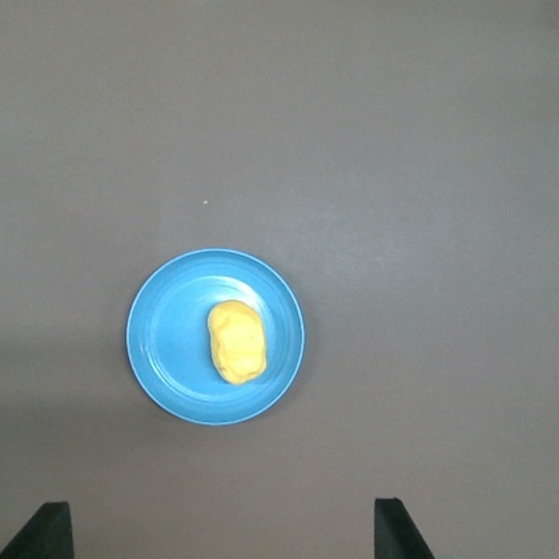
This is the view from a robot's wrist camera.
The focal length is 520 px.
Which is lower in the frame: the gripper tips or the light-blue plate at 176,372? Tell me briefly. In the frame, the gripper tips appear lower than the light-blue plate at 176,372.
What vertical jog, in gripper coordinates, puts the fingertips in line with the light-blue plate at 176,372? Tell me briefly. It's 5 cm down in the gripper's frame.
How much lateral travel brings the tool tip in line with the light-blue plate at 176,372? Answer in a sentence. The arm's lateral step to align the jaws with the light-blue plate at 176,372 is 8 cm to the left.
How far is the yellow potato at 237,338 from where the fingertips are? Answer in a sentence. The gap from the gripper tips to the yellow potato at 237,338 is around 39 cm.
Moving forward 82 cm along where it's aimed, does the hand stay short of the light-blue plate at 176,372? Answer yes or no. No
